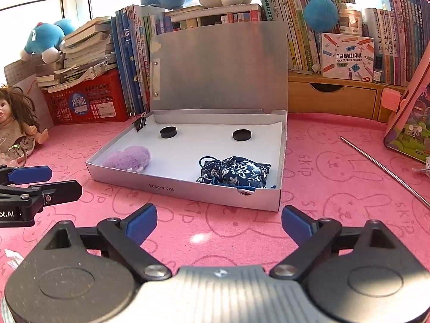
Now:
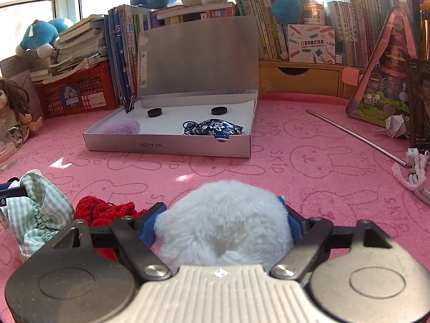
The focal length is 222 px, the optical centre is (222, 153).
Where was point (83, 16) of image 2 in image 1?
[93, 16]
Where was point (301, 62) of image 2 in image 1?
[336, 78]
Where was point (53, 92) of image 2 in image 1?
[61, 98]
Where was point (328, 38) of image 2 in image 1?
[367, 52]
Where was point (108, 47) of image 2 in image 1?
[117, 53]
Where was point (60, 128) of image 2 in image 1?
[67, 141]
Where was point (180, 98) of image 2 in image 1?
[198, 116]
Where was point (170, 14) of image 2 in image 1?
[186, 16]
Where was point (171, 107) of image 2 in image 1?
[188, 125]
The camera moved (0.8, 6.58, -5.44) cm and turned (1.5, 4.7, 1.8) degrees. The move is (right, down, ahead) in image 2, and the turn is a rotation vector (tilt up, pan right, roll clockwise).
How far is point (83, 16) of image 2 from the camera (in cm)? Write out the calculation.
Match in image 1: (93, 16)
Lens distortion: too large to triangulate
Depth by eye ≈ 68.5 cm
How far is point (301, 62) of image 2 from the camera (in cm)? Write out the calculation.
Match in image 1: (336, 78)
Lens distortion: too large to triangulate
Depth by eye ≈ 47.6 cm
